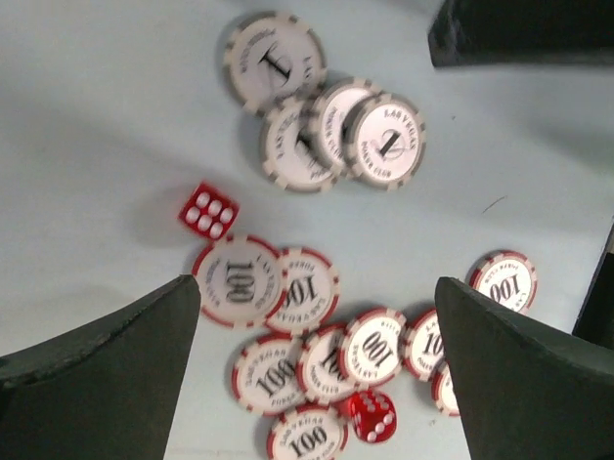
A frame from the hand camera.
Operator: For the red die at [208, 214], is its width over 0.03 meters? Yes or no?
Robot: No
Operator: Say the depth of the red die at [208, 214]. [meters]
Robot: 0.154 meters
